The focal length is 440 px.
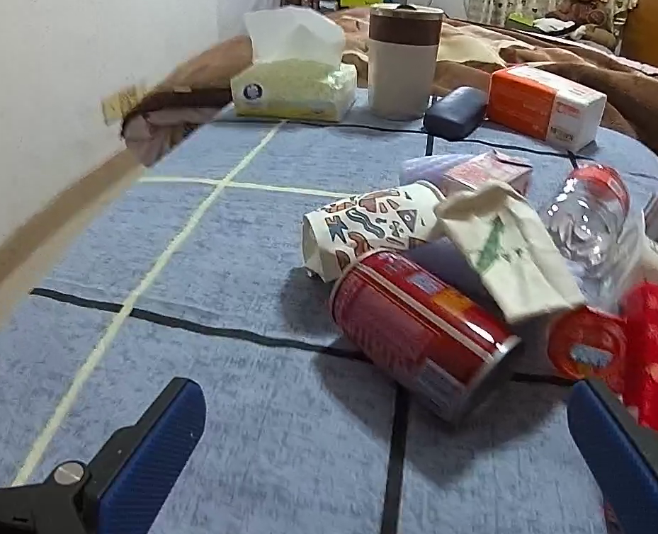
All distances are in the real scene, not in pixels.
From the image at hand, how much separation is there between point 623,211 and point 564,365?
5.17 inches

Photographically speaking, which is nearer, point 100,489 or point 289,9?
point 100,489

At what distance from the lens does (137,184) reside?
36.3cm

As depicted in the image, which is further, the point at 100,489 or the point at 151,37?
the point at 151,37

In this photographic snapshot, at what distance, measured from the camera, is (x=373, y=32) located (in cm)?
44.2

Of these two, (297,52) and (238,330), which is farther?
(297,52)

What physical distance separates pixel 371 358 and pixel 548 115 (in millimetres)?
392

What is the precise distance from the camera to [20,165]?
1040 mm

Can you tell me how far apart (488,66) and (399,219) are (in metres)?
0.721

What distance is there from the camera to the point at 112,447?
0.258ft

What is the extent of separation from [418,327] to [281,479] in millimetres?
86

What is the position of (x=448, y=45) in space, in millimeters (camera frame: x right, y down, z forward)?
(255, -495, 856)

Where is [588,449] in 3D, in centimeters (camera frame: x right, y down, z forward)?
(6.2, 4.6, 8.6)

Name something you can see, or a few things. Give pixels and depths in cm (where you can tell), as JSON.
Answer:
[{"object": "patterned paper cup", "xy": [370, 224], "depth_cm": 23.6}, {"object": "dark case", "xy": [455, 112], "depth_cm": 45.3}, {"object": "tissue box", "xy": [295, 86], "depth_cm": 45.9}, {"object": "clear plastic bottle", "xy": [591, 220]}, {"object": "blue towel", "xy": [265, 447], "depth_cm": 17.7}, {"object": "crumpled paper wrapper", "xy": [508, 249], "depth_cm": 19.4}]

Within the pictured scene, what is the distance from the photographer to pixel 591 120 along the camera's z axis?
42.5 cm

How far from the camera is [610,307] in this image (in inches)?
8.55

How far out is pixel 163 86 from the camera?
2.467ft

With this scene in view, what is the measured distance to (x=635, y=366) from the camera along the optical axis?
0.510ft
